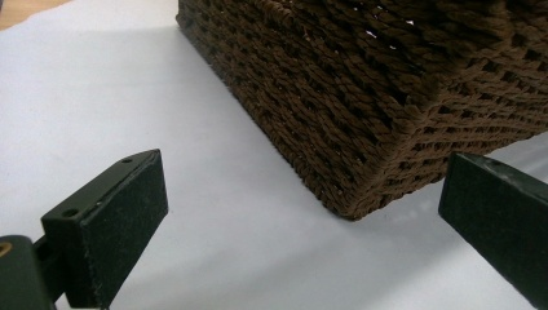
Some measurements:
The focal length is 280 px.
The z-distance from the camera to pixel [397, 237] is 17 cm.
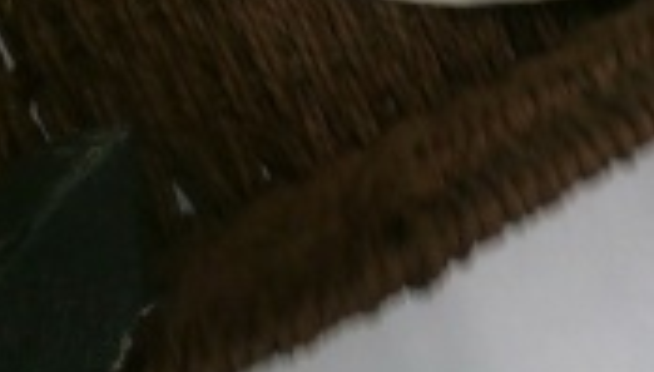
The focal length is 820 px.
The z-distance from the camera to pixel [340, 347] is 25 cm.
